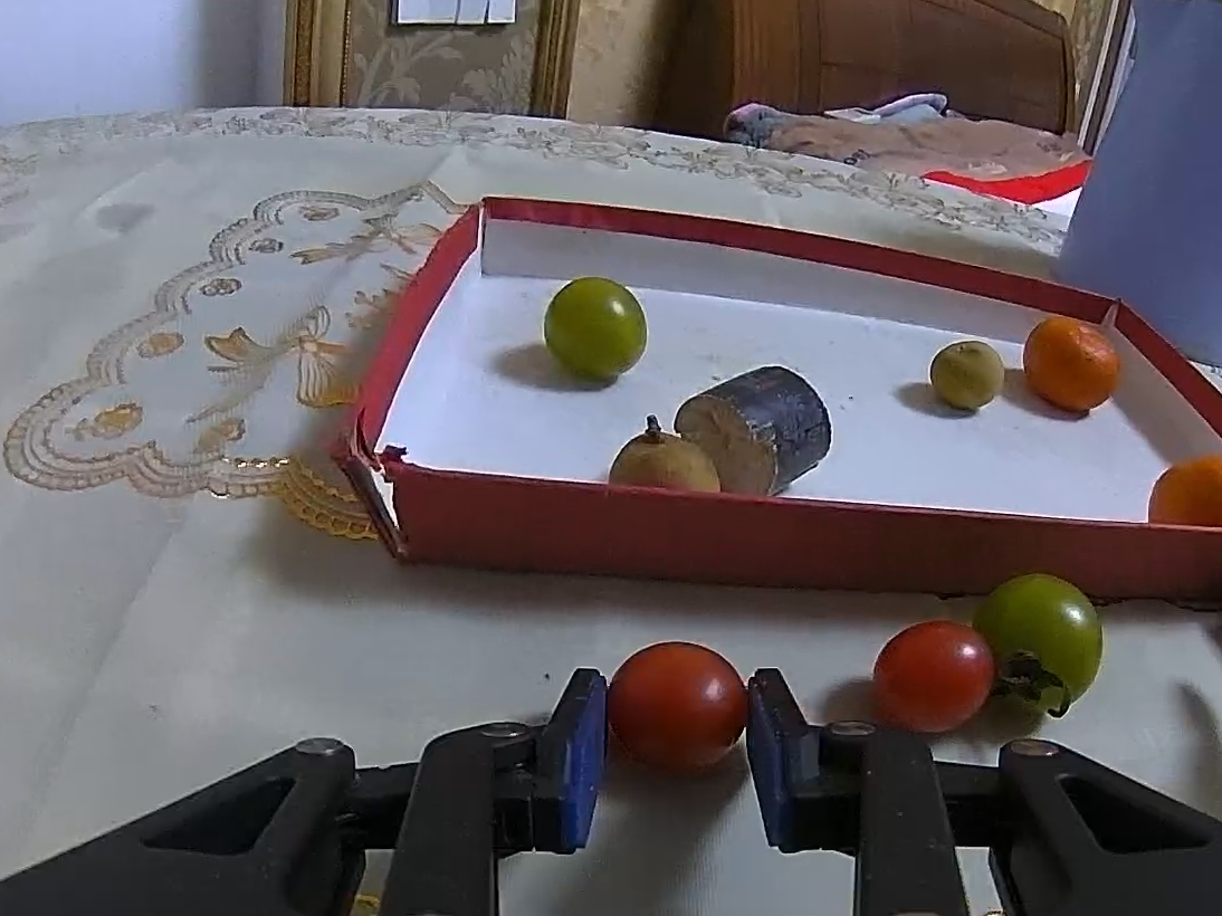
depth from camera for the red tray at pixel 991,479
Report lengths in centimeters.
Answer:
27.9 centimeters
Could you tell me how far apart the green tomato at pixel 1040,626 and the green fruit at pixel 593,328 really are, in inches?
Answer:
6.6 inches
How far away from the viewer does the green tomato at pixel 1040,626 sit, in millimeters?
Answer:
182 millimeters
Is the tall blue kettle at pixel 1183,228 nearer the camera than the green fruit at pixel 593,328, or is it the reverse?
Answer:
The green fruit
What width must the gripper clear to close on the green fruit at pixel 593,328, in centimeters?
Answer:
3.4 centimeters
